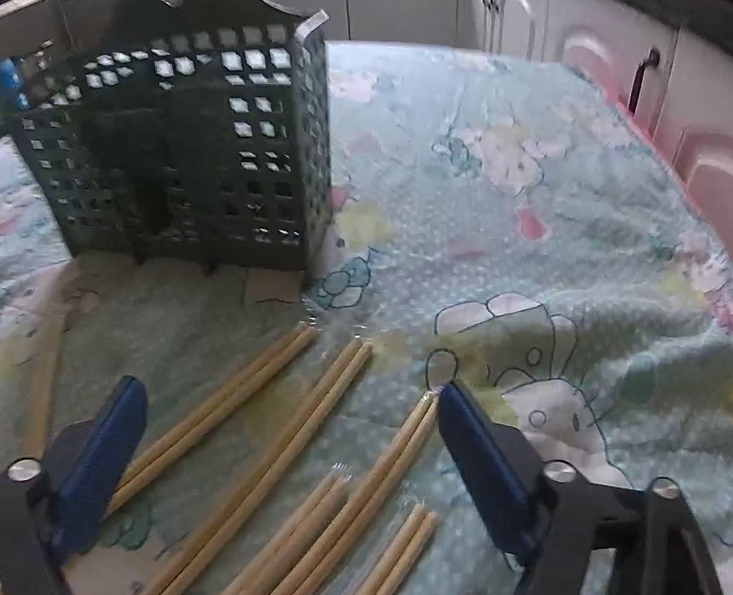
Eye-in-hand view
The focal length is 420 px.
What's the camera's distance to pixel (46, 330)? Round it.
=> around 0.19 m
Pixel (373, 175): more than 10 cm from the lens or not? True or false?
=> true
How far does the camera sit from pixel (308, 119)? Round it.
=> around 0.17 m
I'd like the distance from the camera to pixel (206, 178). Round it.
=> around 0.18 m
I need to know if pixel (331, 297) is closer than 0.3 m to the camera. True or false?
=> true
